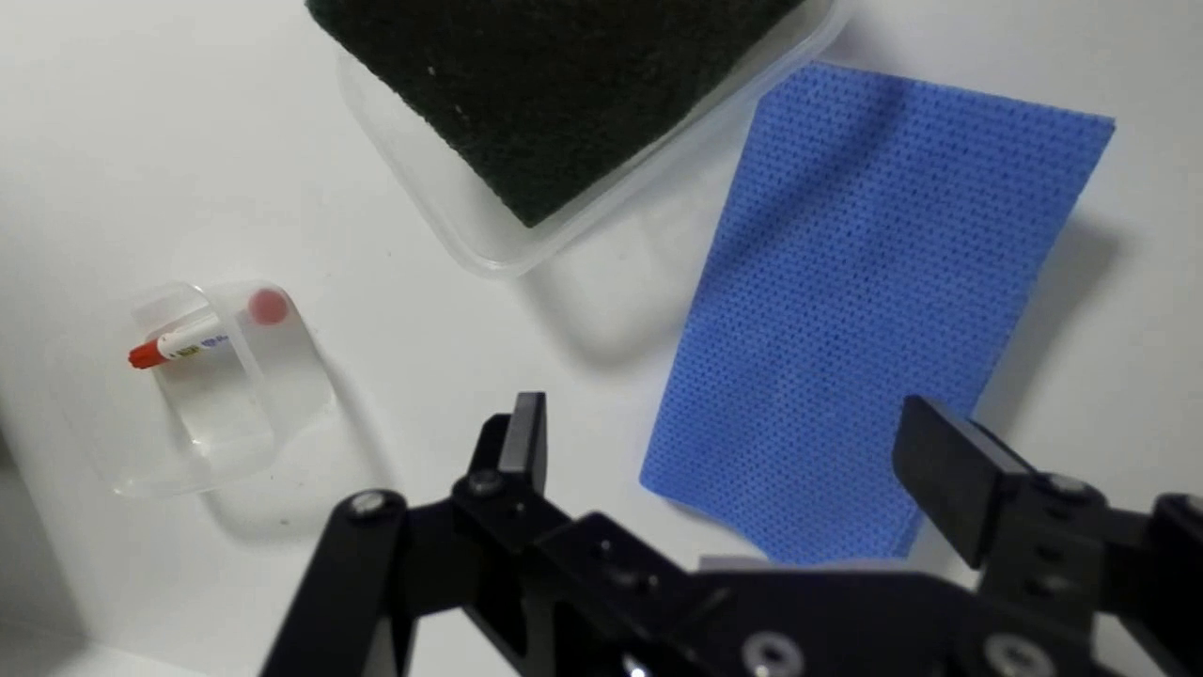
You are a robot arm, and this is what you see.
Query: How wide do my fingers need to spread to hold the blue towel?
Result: 11.7 centimeters
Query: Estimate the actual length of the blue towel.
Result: 20.7 centimeters
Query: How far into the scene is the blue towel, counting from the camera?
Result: 27.3 centimeters
